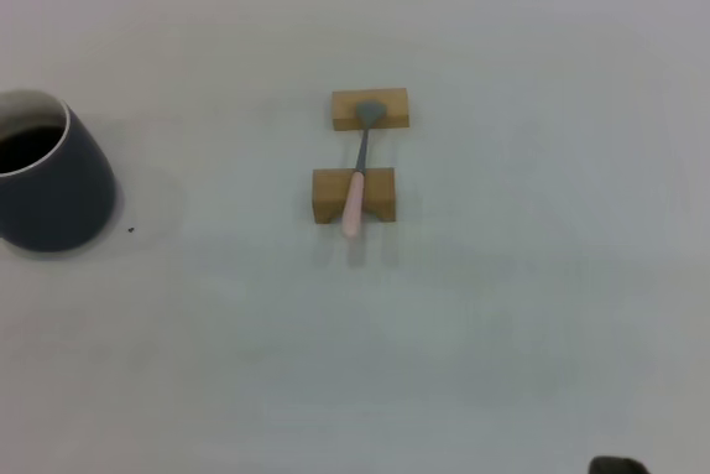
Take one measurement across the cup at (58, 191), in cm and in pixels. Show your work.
Actual size ≈ 10.6 cm
Edges: (58, 99), (58, 251)
Size in pixels = 251 - 99 = 152 px
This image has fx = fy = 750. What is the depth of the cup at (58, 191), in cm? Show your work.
Distance from the camera = focal length × actual size / size in pixels = 750 × 10.6 / 152 = 52.3 cm
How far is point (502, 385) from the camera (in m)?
0.49
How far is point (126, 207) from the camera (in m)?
0.56
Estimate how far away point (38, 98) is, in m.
0.51
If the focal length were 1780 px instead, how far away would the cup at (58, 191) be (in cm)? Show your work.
Distance from the camera = focal length × actual size / size in pixels = 1780 × 10.6 / 152 = 124.1 cm
